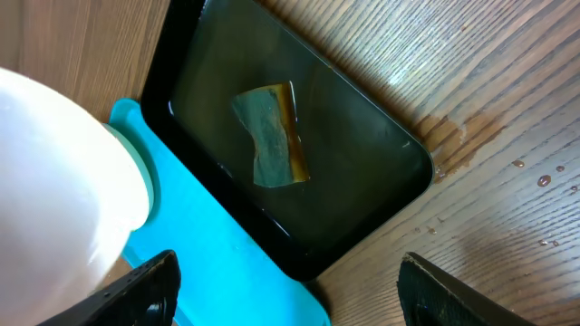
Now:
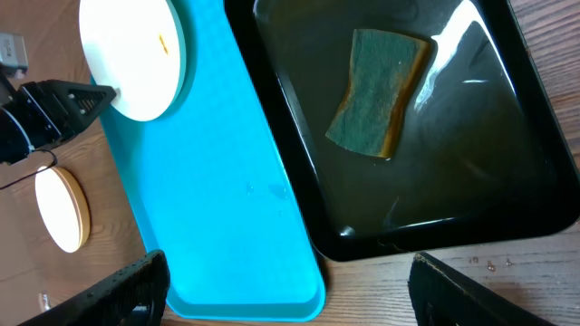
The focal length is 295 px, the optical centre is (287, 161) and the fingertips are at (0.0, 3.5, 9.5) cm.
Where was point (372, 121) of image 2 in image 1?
[276, 158]
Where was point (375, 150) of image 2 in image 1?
[289, 179]
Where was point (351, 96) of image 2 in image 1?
[256, 146]
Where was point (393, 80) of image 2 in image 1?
[273, 121]
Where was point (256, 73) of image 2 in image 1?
[188, 162]
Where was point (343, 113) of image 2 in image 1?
[256, 161]
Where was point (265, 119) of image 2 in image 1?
[207, 193]
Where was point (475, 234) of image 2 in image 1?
[392, 208]
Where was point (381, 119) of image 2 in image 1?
[282, 153]
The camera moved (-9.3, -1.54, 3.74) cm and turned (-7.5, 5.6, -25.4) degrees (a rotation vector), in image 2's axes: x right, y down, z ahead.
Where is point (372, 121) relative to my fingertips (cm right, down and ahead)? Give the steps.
In image 1: (276, 158)
Lens distortion: small
With the camera's turn undone = (276, 158) rotated by (7.5, -5.6, 25.4) degrees = (259, 109)
Shift in x = 259 - 372 = -113 px
Pixels from centre = 259 - 287 = -28 px
Depth = (focal length * move right - pixels from centre * move ahead) / shift = (295 * (-9.3) - (-28) * 3.74) / (-113) = (-2743.5 - (-104.72)) / (-113) = -2638.78 / (-113) = 23.4 cm
Right of the camera = (x - centre x) * depth / focal length = (372 - 287) * 23.4 / 295 = 6.7 cm
Down from the camera = (y - centre y) * depth / focal length = (121 - 161) * 23.4 / 295 = -3.2 cm
From the fingertips = (right, down, depth) - fingertips = (6.7, -3.2, 23.4) - (0.0, 3.5, 9.5) = (6.7, -6.7, 13.9) cm
Between the fingers? no
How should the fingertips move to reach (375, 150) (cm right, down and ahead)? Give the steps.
In image 1: (289, 179)
Lens distortion: small
With the camera's turn undone = (289, 179) rotated by (7.5, -5.6, 25.4) degrees = (261, 134)
Shift in x = 261 - 375 = -114 px
Pixels from centre = 261 - 287 = -26 px
Depth = (focal length * move right - pixels from centre * move ahead) / shift = (295 * (-9.3) - (-26) * 3.74) / (-114) = (-2743.5 - (-97.24)) / (-114) = -2646.26 / (-114) = 23.2 cm
Right of the camera = (x - centre x) * depth / focal length = (375 - 287) * 23.2 / 295 = 6.9 cm
Down from the camera = (y - centre y) * depth / focal length = (150 - 161) * 23.2 / 295 = -0.9 cm
From the fingertips = (right, down, depth) - fingertips = (6.9, -0.9, 23.2) - (0.0, 3.5, 9.5) = (6.9, -4.4, 13.7) cm
Between the fingers? no
